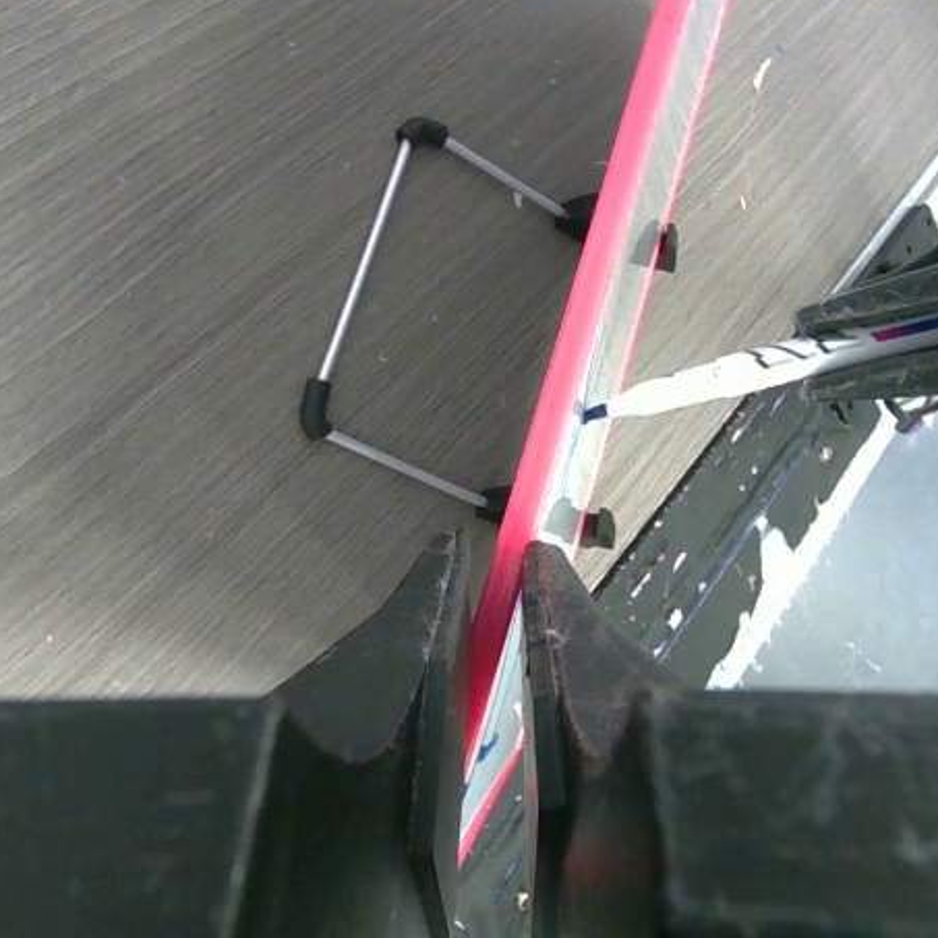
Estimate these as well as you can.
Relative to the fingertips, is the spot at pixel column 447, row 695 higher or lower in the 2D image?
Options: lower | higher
lower
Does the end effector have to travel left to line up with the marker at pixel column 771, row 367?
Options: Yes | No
No
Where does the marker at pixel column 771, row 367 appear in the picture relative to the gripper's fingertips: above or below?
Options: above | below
above
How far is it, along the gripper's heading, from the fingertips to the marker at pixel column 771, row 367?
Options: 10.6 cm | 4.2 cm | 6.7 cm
6.7 cm
